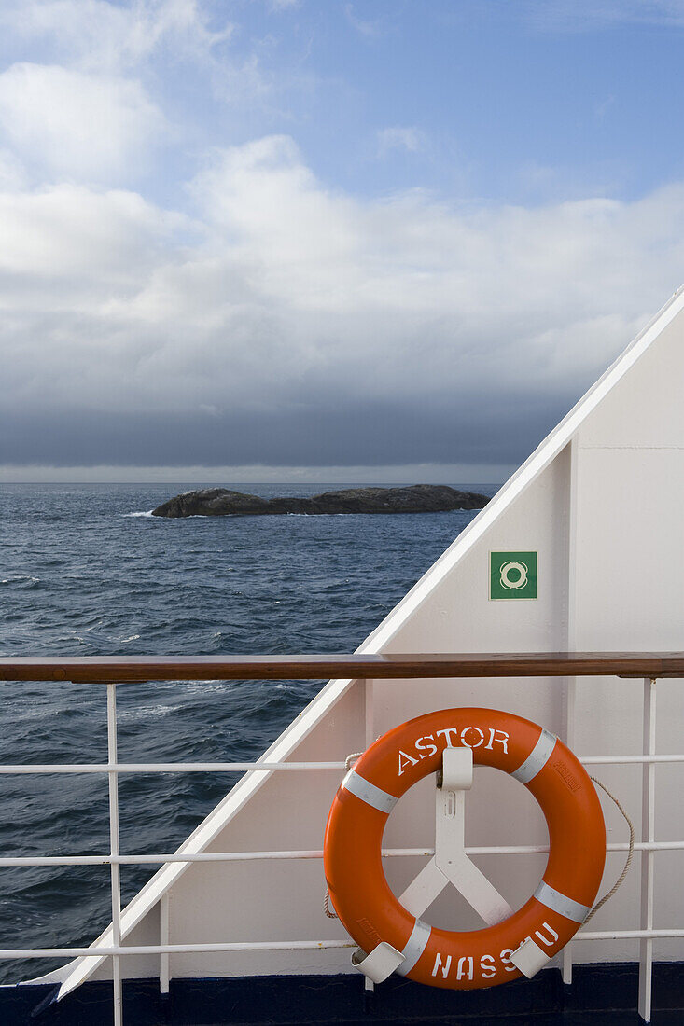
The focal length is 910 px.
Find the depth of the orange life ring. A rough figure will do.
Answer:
About 2.3 m
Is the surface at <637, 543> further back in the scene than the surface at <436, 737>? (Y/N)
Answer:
Y
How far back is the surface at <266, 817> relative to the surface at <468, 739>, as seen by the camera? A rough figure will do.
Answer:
About 0.5 m
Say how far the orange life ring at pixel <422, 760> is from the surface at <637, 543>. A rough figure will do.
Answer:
About 1.0 m
